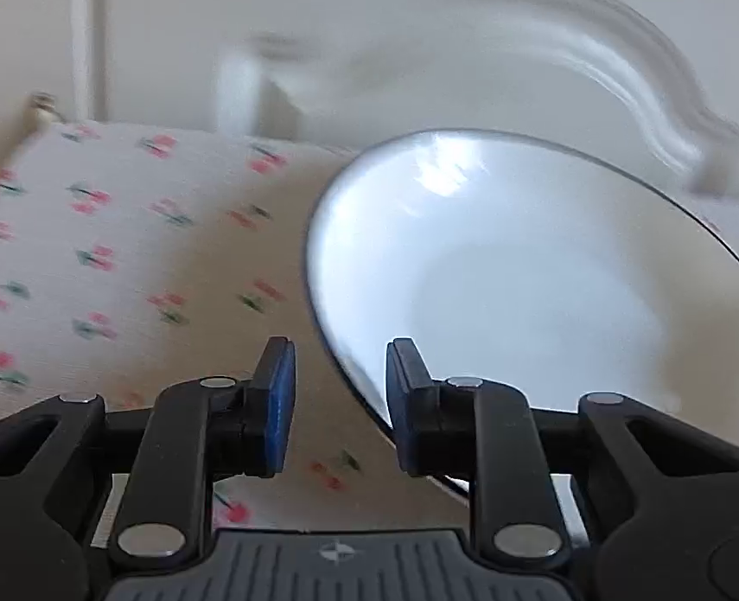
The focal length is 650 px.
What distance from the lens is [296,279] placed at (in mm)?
199

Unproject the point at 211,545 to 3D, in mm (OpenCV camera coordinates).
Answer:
(-17, 27, 66)

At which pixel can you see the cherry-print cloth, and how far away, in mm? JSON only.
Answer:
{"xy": [104, 274], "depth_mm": 181}

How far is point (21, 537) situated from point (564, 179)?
0.188 meters

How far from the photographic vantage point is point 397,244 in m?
0.179

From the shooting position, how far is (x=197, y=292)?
0.608ft

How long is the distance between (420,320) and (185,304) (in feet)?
0.220

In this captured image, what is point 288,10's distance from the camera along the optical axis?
0.229 metres

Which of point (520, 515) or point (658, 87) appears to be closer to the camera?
point (520, 515)

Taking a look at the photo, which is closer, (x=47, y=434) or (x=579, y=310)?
(x=47, y=434)

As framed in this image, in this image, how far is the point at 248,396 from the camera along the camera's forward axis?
10.0 centimetres

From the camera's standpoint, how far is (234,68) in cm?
24.5

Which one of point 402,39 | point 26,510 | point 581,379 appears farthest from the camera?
point 402,39

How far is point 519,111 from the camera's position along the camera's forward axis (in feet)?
0.870

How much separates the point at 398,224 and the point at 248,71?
0.112 metres

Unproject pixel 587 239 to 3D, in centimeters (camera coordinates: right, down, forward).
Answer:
(7.1, -1.8, 20.2)

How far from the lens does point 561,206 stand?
203mm

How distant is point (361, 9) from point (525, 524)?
0.214 m
